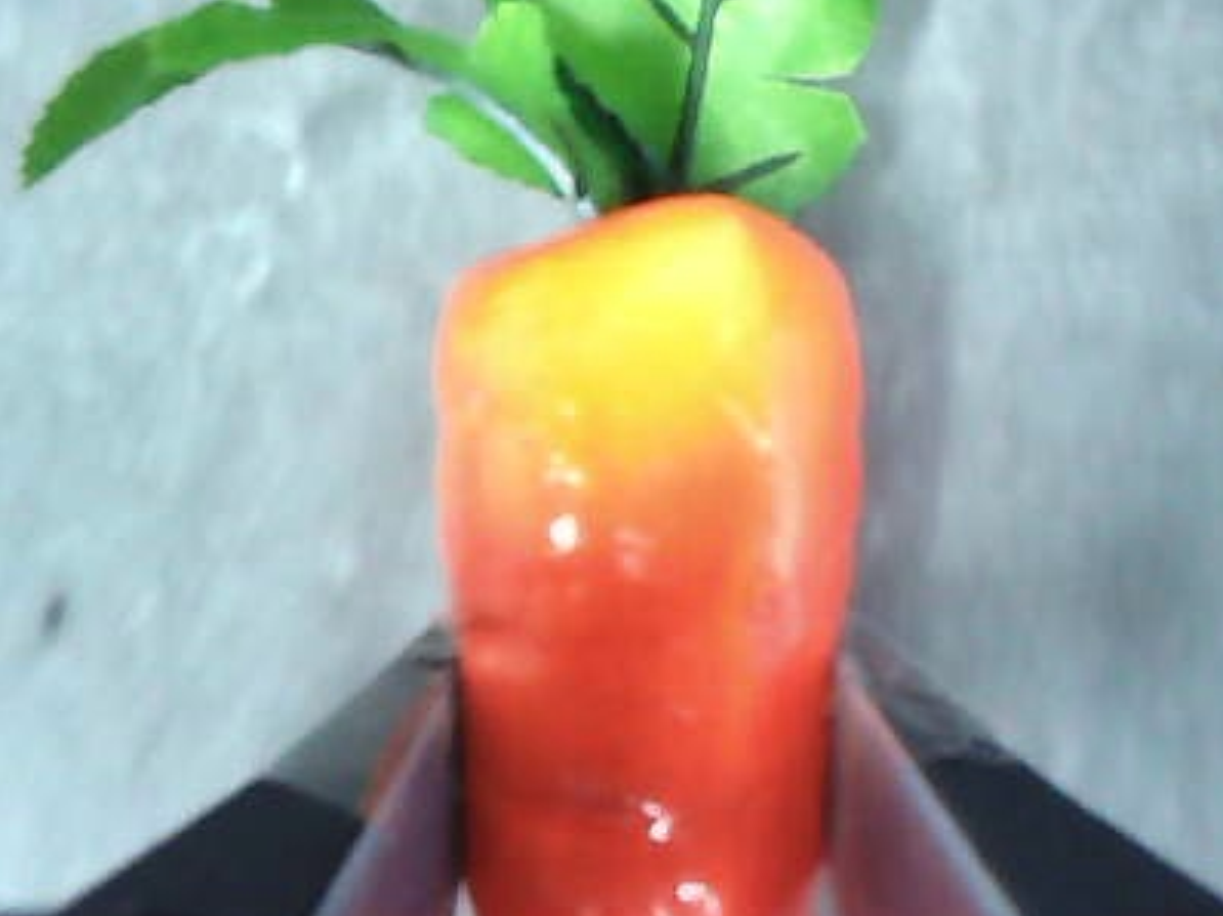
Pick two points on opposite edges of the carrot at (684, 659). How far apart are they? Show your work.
Real size ≈ 3.1 cm
Edge pixels: (463, 666), (832, 655)
Size in the image = √((832 − 463)² + (666 − 655)²) = 369 px
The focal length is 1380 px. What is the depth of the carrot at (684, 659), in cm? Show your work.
Distance = focal length × real size / size in the image = 1380 × 3.1 / 369 = 11.6 cm
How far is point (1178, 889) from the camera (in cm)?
8.8
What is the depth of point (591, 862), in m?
0.110
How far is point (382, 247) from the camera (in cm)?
15.8
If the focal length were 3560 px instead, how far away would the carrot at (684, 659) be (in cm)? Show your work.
Distance = focal length × real size / size in the image = 3560 × 3.1 / 369 = 29.9 cm
